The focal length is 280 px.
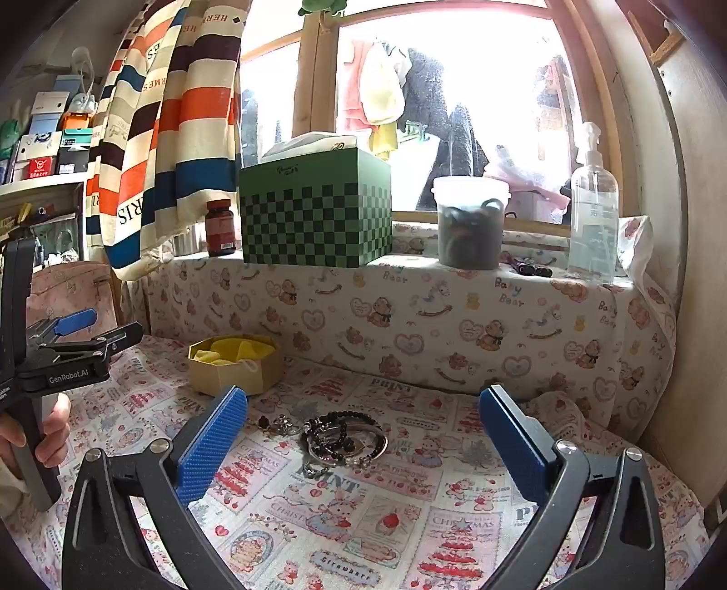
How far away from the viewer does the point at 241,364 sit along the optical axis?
278 mm

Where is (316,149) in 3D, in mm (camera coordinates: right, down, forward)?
(-59, -197, 308)

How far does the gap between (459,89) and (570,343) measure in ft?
2.632

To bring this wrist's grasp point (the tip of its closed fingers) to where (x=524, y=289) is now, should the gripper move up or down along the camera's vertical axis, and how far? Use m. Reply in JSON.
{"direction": "up", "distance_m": 0.054}

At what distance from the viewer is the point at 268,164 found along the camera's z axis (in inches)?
11.78

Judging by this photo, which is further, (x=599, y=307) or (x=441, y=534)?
(x=599, y=307)

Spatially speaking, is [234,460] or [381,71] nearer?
[234,460]

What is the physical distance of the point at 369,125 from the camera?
67.4 centimetres

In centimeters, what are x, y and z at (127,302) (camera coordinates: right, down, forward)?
(-64.4, -1.2, 56.2)

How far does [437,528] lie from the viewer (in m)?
0.143

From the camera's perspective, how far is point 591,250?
26.2cm

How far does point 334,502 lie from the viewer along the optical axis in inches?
6.53

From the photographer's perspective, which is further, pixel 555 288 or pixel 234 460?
pixel 555 288

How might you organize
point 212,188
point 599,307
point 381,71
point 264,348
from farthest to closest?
point 381,71
point 212,188
point 264,348
point 599,307

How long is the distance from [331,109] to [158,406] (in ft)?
1.865

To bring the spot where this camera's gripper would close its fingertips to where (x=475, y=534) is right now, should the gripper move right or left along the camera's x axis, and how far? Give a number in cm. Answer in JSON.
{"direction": "right", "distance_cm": 7.5}

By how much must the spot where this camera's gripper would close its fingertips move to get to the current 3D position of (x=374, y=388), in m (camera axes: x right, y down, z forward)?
(0.012, 0.064, 0.205)

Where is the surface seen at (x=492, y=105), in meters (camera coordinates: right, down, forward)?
(0.417, -0.652, 0.660)

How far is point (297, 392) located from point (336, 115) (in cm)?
50.1

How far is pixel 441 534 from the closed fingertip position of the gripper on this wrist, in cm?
12.9

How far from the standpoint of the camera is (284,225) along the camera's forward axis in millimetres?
318

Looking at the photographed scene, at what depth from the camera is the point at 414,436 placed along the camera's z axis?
0.787 feet

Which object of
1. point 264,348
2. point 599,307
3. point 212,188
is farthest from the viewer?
point 212,188

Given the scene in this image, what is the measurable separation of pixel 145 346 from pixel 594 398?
0.734m

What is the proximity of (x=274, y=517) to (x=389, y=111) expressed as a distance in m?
0.812

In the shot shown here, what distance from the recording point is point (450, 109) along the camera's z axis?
65.5 centimetres

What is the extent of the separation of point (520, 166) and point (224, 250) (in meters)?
0.547
